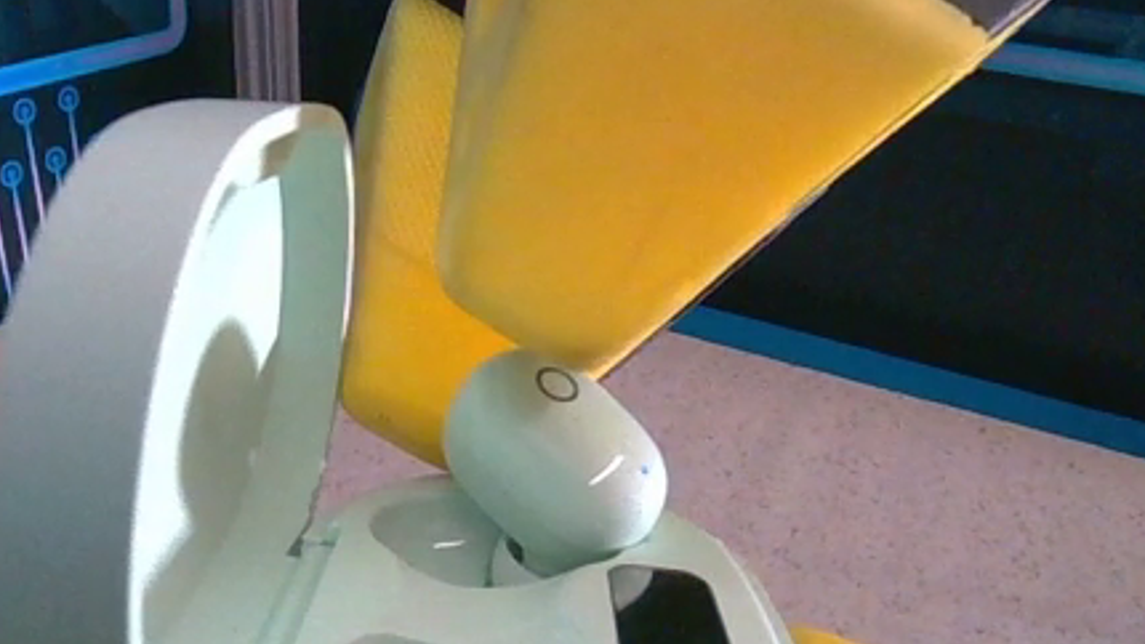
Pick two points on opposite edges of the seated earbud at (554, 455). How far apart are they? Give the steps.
Actual span ≈ 1.6 cm
Edges: (464, 491), (637, 423)
Apparent span = sqrt((637 - 464)^2 + (491 - 423)^2) = 186 px
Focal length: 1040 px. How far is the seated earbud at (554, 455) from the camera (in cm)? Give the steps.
Depth = focal length * actual span / apparent span = 1040 * 1.6 / 186 = 8.9 cm
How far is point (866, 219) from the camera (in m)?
0.70
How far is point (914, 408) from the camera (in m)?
0.65
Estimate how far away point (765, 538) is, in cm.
53.0
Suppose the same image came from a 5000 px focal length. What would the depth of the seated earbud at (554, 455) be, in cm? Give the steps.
Depth = focal length * actual span / apparent span = 5000 * 1.6 / 186 = 43.0 cm
